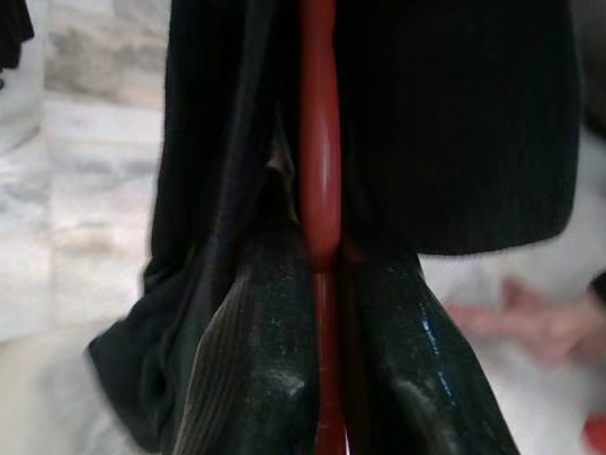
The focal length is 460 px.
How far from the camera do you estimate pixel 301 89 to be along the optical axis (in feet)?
0.279

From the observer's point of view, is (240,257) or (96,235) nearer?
(240,257)

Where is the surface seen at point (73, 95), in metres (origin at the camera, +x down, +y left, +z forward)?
(-0.316, 0.547, 1.053)

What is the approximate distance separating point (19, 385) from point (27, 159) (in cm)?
46.9

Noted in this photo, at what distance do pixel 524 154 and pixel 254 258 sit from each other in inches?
1.92

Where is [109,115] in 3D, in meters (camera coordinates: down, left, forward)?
(-0.264, 0.454, 1.046)

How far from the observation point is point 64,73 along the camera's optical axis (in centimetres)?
108.1

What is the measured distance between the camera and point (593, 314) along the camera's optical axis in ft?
2.677

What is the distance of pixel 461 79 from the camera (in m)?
0.081

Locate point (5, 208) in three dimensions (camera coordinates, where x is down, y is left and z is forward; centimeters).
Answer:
(-3.6, 59.0, 87.6)

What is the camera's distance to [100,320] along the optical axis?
817 millimetres

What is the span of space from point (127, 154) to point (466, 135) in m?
1.024

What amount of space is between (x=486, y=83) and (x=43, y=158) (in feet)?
3.473

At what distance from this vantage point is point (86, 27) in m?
1.179

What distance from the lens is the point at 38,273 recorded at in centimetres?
83.1

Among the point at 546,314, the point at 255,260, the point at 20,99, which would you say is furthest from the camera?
the point at 20,99

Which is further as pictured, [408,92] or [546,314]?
[546,314]

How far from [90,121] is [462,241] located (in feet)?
3.613

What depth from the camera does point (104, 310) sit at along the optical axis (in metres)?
0.828

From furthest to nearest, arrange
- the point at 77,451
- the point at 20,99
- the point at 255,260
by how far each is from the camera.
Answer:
1. the point at 20,99
2. the point at 77,451
3. the point at 255,260

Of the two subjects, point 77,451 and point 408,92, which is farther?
point 77,451

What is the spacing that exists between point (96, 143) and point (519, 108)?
106.2 cm

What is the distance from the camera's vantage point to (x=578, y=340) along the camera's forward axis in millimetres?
841
